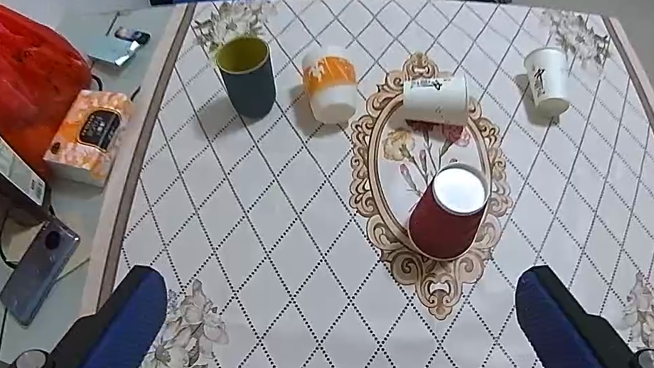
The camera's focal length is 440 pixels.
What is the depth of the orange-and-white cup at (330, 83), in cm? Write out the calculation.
Actual size: about 7.3 cm
Edge pixels: (305, 88), (357, 79)
Apparent size = sqrt((357 - 305)^2 + (88 - 79)^2) = 53 px
Depth = focal length * actual size / apparent size = 440 * 7.3 / 53 = 60.6 cm
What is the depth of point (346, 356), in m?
0.450
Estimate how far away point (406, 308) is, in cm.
48.1
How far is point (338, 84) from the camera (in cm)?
58.8
